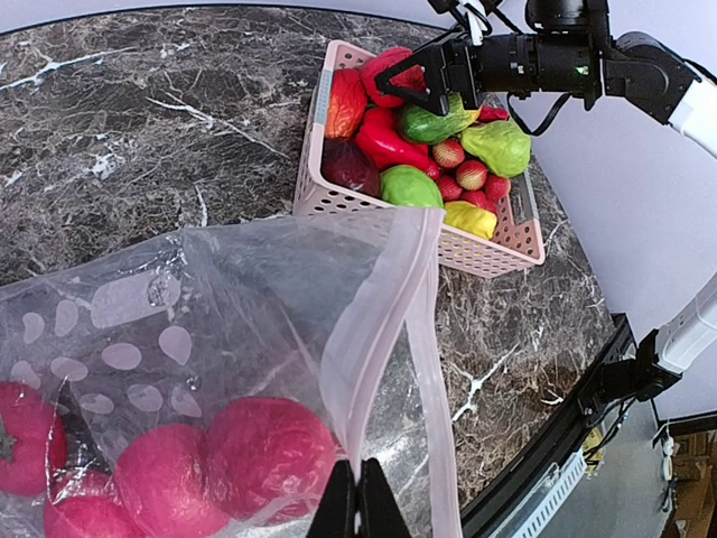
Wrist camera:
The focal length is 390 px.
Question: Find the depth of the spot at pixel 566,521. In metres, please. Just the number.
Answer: 0.402

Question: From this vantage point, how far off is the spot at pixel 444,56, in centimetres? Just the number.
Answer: 28.4

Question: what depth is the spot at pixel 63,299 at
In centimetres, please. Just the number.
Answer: 24.6

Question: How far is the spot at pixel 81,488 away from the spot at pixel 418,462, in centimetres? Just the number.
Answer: 28.7

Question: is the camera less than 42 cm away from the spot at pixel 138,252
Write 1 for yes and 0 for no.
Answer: 1

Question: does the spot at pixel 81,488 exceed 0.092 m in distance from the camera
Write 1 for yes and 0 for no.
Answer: 1

